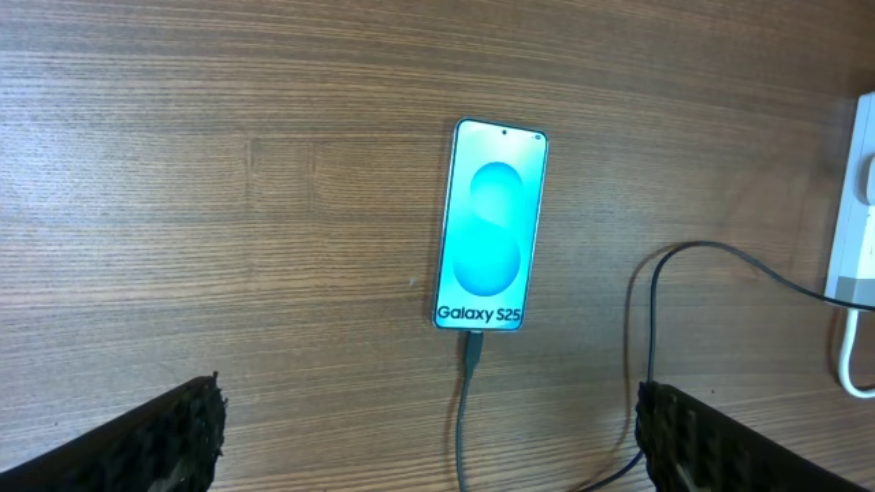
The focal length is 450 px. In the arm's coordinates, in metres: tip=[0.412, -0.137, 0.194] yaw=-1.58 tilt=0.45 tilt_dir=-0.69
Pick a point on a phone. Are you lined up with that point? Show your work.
Phone: at (499, 151)
Spot straight below the gripper: (344, 263)
Error right in the image: about 0.105 m
Error up in the image: about 0.077 m
Image right, in the arm's axes = (cos(yaw), sin(yaw)) = (cos(-1.58), sin(-1.58)) = (-0.009, -1.000)
Image up, in the arm's axes = (-sin(yaw), cos(yaw)) = (1.000, -0.009)
Move = error right * image right + error up * image up = 0.105 * (-0.009, -1.000) + 0.077 * (1.000, -0.009) = (0.076, -0.106) m
New position = tip + move = (0.412, -0.137) + (0.076, -0.106) = (0.488, -0.243) m
Distance to move = sqrt(0.076^2 + (-0.106)^2) = 0.130 m
Lined up (within 0.02 m)? 0.130 >= 0.02, so no
